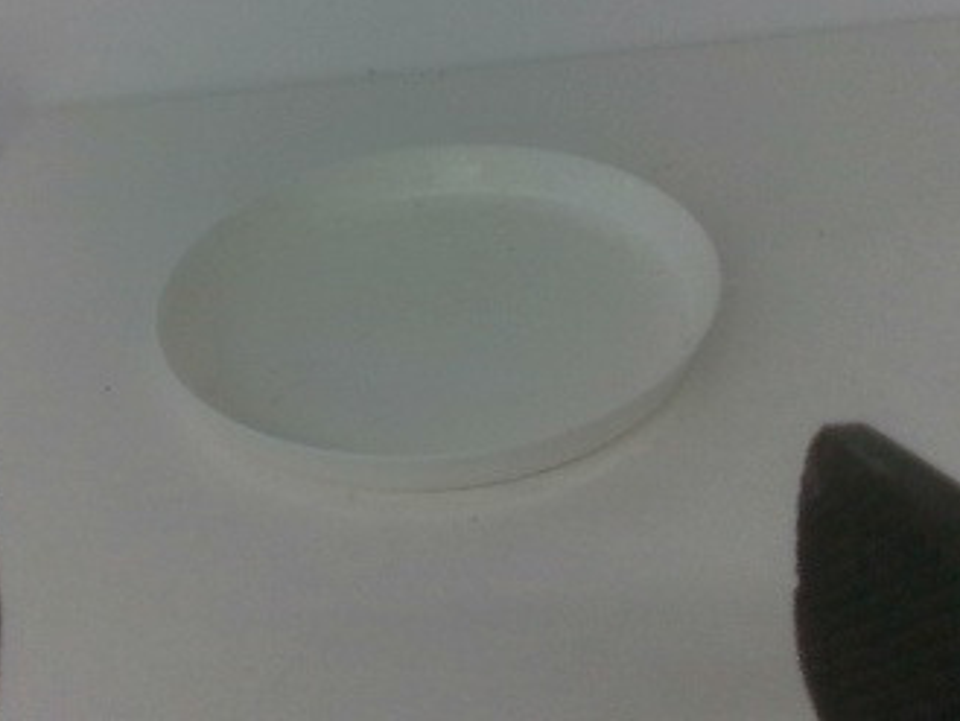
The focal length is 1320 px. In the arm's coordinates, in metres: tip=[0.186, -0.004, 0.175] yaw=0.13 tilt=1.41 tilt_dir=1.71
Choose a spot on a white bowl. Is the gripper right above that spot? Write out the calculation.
White bowl: at (442, 313)
Spot straight below the gripper: below the picture
Error right in the picture ≈ 0.015 m
Error up in the picture ≈ 0.278 m
Picture right, in the arm's axes = (cos(yaw), sin(yaw)) = (cos(0.13), sin(0.13)) = (0.992, 0.130)
Picture up, in the arm's axes = (-sin(yaw), cos(yaw)) = (-0.130, 0.992)
Move = error right * picture right + error up * picture up = 0.015 * (0.992, 0.130) + 0.278 * (-0.130, 0.992) = (-0.021, 0.278) m
Target = tip + move = (0.186, -0.004) + (-0.021, 0.278) = (0.165, 0.274) m
Distance to move = sqrt((-0.021)^2 + 0.278^2) = 0.279 m
Lined up (within 0.02 m)? 0.279 >= 0.02, so no
